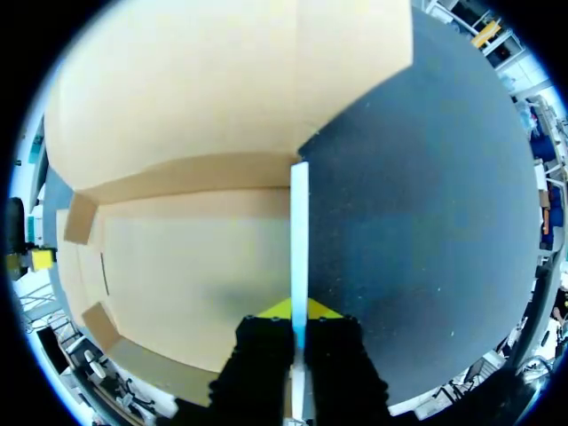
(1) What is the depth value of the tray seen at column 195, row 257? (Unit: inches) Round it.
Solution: Close to 4 in.
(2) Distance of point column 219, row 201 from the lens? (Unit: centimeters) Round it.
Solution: Roughly 10 cm.
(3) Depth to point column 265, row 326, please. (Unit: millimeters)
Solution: It's about 67 mm away.
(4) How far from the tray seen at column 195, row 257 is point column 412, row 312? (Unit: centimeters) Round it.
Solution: Close to 15 cm.
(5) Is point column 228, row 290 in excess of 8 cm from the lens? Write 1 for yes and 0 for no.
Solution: 1
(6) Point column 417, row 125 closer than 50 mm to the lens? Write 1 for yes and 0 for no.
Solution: 0
